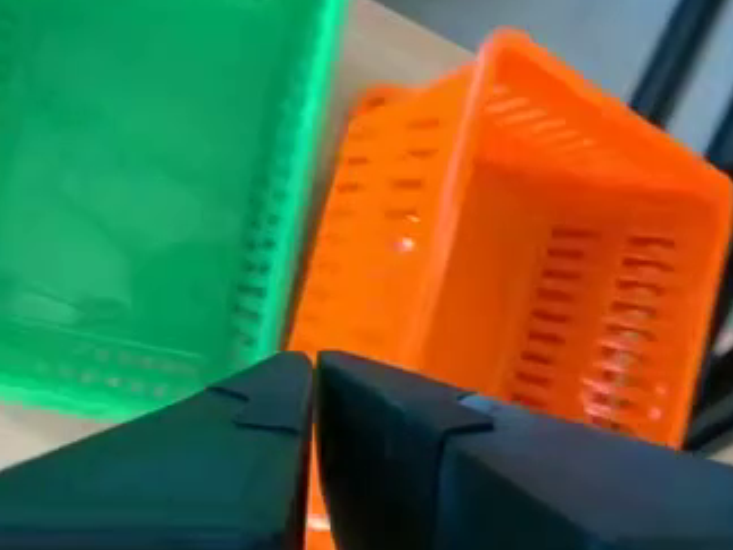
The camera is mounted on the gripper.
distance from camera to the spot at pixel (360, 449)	82 millimeters
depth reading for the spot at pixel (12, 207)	273 millimeters
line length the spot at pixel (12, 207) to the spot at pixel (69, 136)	36 millimeters
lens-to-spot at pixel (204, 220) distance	291 millimeters
